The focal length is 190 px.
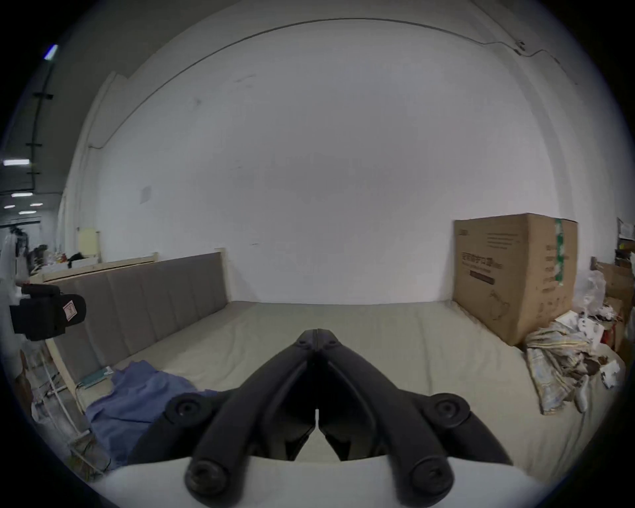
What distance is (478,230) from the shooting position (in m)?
0.705

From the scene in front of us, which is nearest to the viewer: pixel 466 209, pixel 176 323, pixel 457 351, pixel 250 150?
pixel 457 351

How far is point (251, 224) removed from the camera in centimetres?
117.2

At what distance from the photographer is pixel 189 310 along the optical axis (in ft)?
2.733

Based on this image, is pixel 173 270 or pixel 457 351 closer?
pixel 457 351

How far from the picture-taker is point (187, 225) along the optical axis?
4.171ft

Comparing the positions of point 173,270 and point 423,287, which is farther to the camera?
point 423,287

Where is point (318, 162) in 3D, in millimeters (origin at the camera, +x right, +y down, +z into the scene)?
(6, -554, 1050)

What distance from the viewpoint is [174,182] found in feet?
4.166

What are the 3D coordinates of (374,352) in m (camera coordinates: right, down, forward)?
(0.204, 0.350, 0.590)

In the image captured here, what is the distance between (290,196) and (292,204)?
5.2 cm

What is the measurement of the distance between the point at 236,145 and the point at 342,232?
98.3 cm

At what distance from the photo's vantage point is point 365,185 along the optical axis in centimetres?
101.8

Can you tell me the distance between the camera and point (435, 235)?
97.4cm

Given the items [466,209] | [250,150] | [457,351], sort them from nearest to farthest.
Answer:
[457,351]
[466,209]
[250,150]

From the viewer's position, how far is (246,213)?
1171mm

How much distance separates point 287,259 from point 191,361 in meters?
0.785

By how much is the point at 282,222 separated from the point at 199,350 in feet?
2.740

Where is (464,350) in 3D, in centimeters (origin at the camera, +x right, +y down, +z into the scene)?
(53.1, 34.6, 48.1)

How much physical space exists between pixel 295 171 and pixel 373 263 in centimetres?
72.5

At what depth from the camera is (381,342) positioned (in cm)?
65.1

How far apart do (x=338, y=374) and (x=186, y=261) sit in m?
1.072

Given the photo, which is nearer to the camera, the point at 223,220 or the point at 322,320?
the point at 322,320
